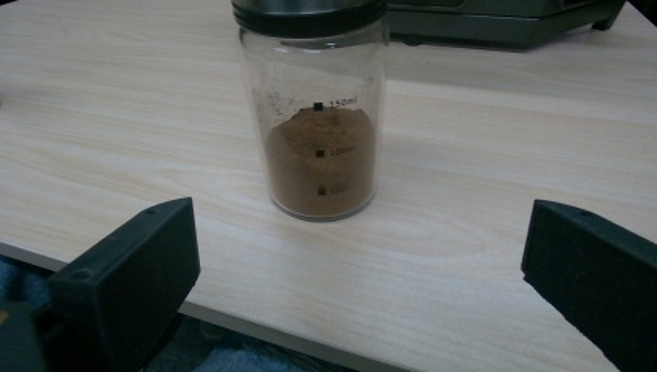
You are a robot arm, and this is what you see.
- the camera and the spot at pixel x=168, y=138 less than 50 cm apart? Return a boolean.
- True
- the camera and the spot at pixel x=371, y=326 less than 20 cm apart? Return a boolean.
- True
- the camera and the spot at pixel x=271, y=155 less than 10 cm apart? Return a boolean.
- False
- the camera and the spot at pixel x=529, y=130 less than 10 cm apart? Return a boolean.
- False
